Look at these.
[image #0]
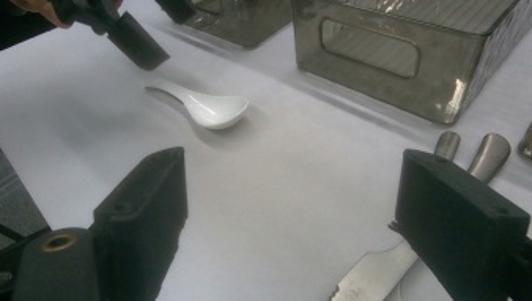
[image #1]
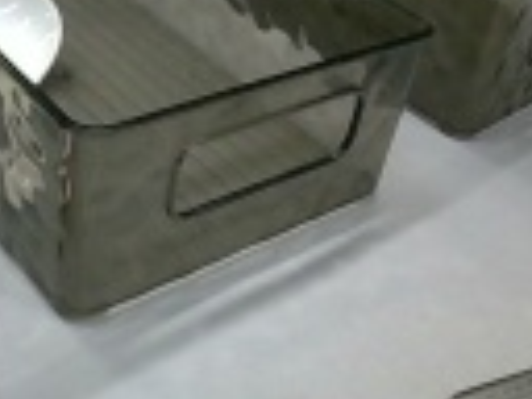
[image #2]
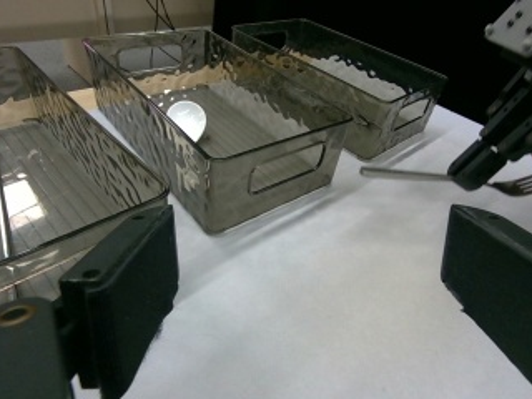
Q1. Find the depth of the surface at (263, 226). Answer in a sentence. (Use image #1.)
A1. It's 327 millimeters away.

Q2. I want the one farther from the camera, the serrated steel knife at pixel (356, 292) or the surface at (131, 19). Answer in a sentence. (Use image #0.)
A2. The more distant is the surface at (131, 19).

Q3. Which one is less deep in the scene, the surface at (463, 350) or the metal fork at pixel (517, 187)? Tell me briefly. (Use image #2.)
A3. Closer: the surface at (463, 350)

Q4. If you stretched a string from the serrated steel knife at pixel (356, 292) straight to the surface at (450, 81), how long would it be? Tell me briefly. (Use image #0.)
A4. Straight line: 155 millimeters.

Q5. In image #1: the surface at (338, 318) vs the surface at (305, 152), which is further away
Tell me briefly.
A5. Farther: the surface at (305, 152)

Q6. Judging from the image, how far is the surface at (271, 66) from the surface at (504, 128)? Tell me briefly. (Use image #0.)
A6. roughly 203 millimeters

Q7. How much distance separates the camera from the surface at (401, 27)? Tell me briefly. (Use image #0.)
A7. Roughly 228 millimeters from the viewpoint.

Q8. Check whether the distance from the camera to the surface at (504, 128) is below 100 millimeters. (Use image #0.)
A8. No

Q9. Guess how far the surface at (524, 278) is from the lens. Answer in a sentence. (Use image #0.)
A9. The camera is 65 millimeters from the surface at (524, 278).

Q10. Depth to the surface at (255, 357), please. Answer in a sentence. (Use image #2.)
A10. It's 225 millimeters away.

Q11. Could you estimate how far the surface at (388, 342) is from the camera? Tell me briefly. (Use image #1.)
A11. Looks like 310 millimeters.

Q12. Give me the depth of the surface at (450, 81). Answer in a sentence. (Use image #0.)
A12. The depth is 232 millimeters.

